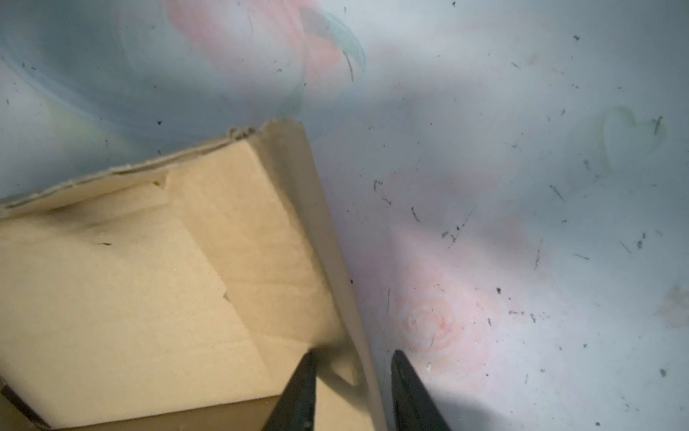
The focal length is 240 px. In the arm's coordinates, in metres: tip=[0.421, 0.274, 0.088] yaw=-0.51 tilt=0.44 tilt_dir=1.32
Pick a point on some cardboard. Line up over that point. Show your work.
Cardboard: pixel (175, 284)
Going straight down, the gripper lands at: (360, 300)
Offset right in the image ≈ -0.129 m
Offset up in the image ≈ 0.009 m
Image right, in the arm's axes = (cos(yaw), sin(yaw)) = (cos(-0.51), sin(-0.51)) = (0.873, -0.488)
Image up, in the arm's axes = (-sin(yaw), cos(yaw)) = (0.488, 0.873)
Move = offset right × image right + offset up × image up = -0.129 × (0.873, -0.488) + 0.009 × (0.488, 0.873) = (-0.108, 0.071) m
Goal = tip + move = (0.421, 0.274) + (-0.108, 0.071) = (0.313, 0.345) m
Length of the move = √((-0.108)² + 0.071²) = 0.129 m
Lined up already (within 0.02 m)? 0.129 ≥ 0.02, so no
